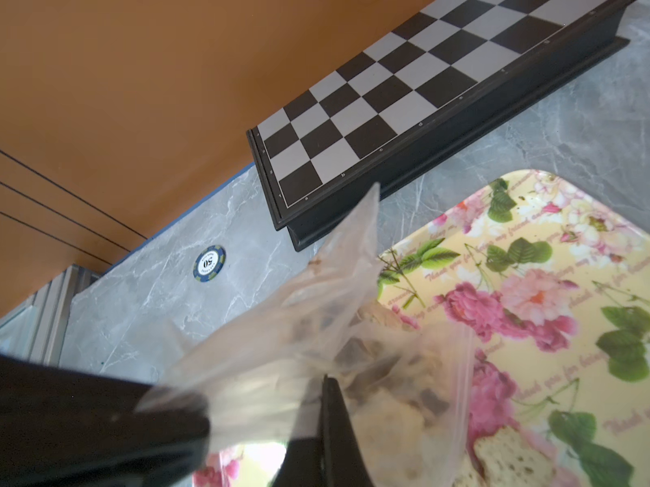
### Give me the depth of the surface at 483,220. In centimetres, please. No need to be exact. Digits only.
19

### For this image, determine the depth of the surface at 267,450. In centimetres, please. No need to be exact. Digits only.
18

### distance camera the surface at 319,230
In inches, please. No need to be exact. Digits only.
10

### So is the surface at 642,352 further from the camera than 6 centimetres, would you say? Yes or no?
Yes

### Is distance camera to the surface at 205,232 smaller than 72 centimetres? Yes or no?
Yes

